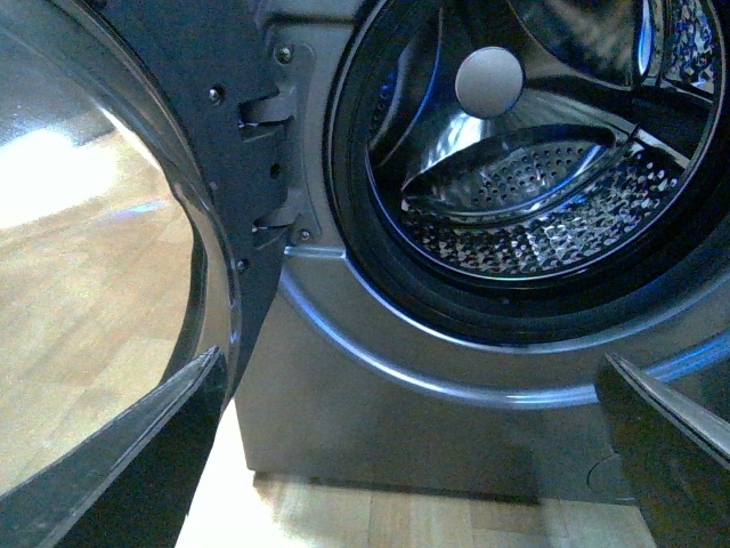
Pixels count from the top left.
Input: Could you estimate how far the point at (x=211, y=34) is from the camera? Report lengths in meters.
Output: It's about 0.242m away.
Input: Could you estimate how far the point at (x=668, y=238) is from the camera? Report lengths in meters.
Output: It's about 0.445m away.
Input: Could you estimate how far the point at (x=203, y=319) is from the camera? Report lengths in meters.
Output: It's about 0.278m away.
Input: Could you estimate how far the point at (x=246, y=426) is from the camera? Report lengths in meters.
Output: It's about 0.554m away.
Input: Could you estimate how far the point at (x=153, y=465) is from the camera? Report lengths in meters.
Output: It's about 0.072m away.
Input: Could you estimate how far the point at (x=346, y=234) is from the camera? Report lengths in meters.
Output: It's about 0.408m away.
